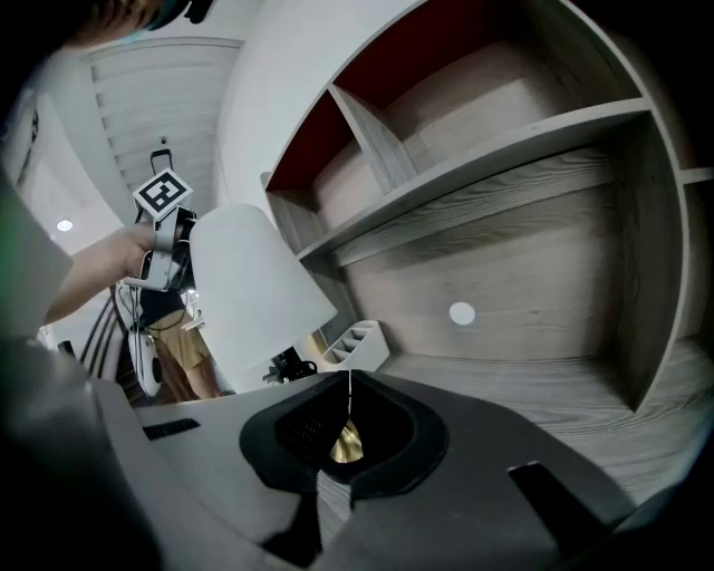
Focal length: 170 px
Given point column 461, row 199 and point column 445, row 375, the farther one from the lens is point column 445, row 375.
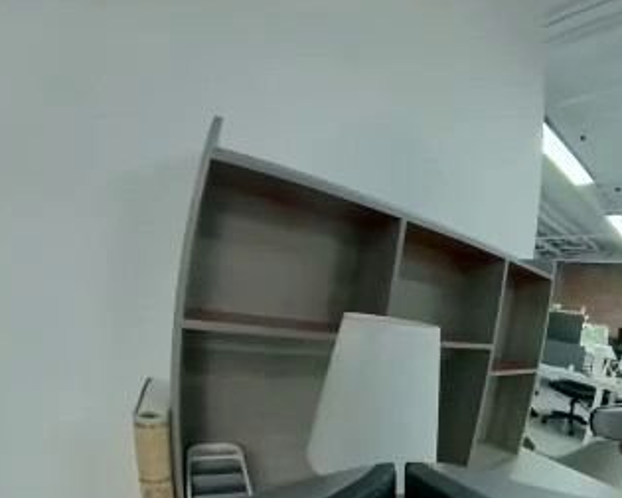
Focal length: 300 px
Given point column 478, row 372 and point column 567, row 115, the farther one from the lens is point column 567, row 115.
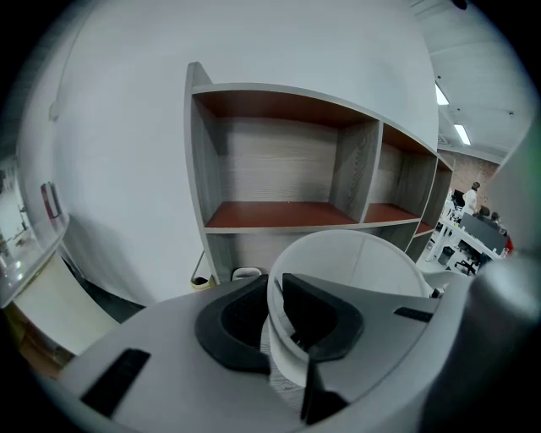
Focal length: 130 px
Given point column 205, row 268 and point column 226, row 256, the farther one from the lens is point column 226, row 256.
